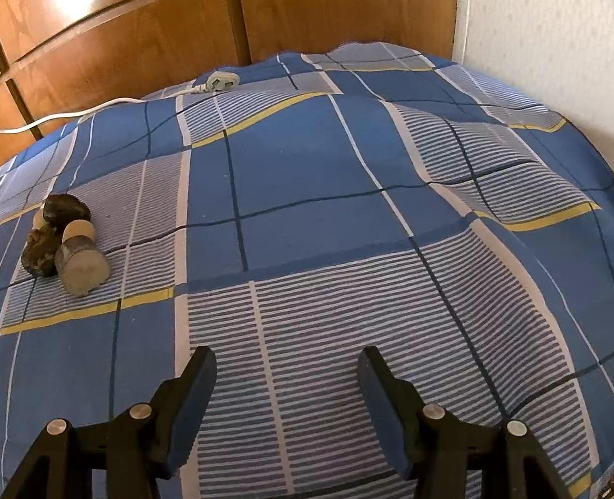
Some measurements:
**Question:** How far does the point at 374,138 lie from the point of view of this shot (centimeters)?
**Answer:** 21.7 cm.

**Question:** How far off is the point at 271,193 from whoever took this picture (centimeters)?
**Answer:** 19.8 cm.

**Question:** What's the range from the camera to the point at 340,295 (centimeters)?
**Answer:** 14.6 cm.

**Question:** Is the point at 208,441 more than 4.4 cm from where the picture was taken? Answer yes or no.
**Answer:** Yes.

